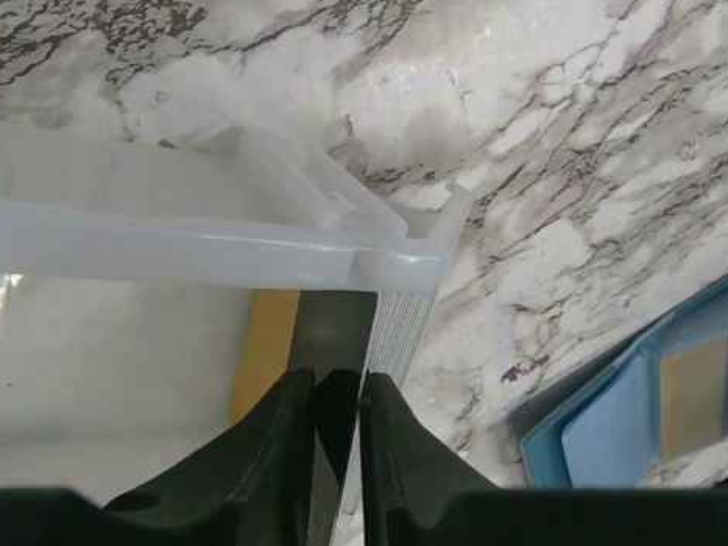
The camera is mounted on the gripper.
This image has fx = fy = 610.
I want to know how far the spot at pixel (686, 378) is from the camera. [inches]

11.4 inches

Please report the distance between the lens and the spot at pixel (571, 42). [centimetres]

20.0 centimetres

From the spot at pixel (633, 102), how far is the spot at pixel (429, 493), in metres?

0.193 metres

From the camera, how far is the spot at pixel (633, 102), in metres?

0.221 metres

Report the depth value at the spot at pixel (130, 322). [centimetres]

18.1 centimetres

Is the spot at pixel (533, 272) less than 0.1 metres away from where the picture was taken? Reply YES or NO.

NO

